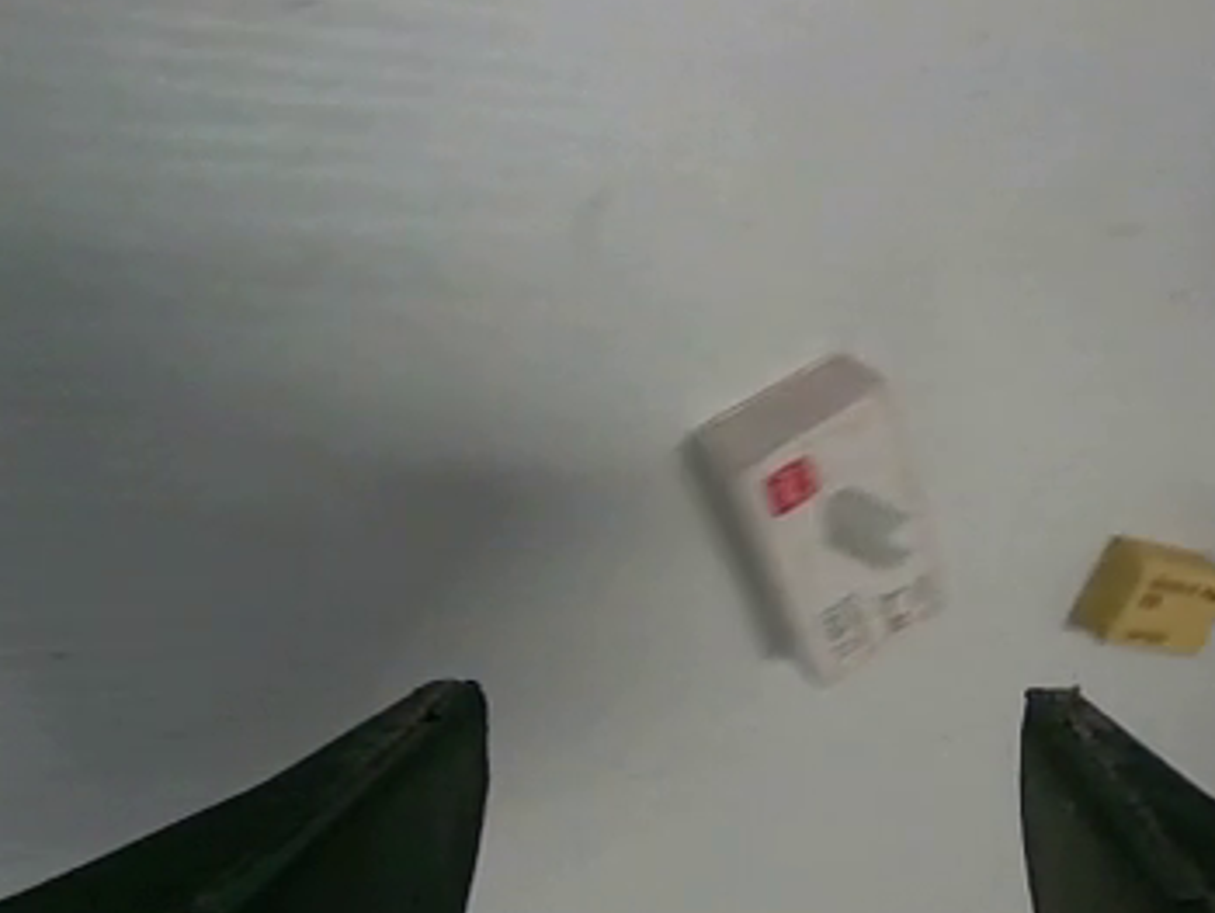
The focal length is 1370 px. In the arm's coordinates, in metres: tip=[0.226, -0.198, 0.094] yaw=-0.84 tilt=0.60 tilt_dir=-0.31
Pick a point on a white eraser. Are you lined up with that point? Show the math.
White eraser: at (810, 470)
Where the gripper would land, going straight down: (493, 412)
Offset right in the picture: about 0.048 m
Offset up in the picture: about -0.016 m
Picture right, in the arm's axes = (cos(yaw), sin(yaw)) = (cos(-0.84), sin(-0.84)) = (0.667, -0.745)
Picture up, in the arm's axes = (-sin(yaw), cos(yaw)) = (0.745, 0.667)
Move = offset right * picture right + offset up * picture up = 0.048 * (0.667, -0.745) + (-0.016) * (0.745, 0.667) = (0.020, -0.046) m
Target = tip + move = (0.226, -0.198) + (0.020, -0.046) = (0.246, -0.244) m
Distance to move = sqrt(0.020^2 + (-0.046)^2) = 0.050 m
Lined up (within 0.02 m)? 0.050 >= 0.02, so no
